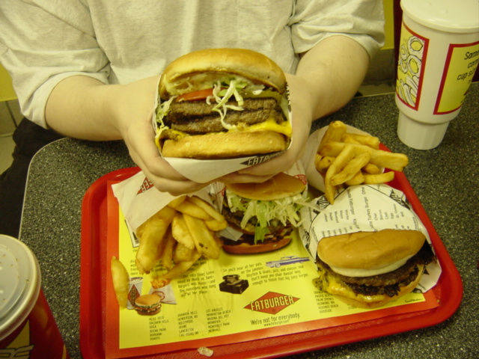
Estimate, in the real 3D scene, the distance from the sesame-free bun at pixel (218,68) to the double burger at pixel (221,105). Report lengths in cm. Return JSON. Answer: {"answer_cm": 3.3}
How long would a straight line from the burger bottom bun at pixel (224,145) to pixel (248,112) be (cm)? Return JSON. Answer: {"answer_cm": 4.3}
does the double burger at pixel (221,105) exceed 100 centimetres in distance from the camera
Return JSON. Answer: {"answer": false}
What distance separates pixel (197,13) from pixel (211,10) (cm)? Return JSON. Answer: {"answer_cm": 2.4}
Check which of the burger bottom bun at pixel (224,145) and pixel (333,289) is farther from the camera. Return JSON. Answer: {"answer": "pixel (333,289)"}
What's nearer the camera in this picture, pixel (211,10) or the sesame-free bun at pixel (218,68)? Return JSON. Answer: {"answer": "sesame-free bun at pixel (218,68)"}
